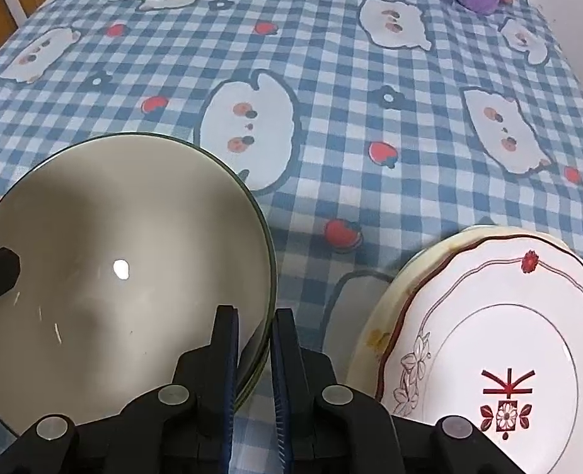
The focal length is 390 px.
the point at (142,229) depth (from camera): 16.0 centimeters
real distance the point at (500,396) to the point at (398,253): 11.1 centimeters
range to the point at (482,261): 18.7 centimeters
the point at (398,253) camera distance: 24.3 centimeters
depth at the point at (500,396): 18.0 centimeters
